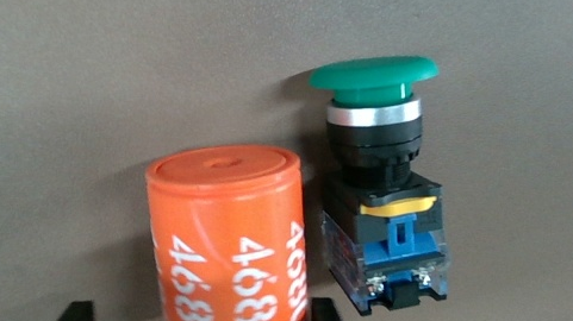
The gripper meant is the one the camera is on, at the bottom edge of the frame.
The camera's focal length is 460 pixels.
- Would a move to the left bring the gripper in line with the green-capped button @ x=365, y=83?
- No
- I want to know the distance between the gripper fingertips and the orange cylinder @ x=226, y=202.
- 6.4 cm
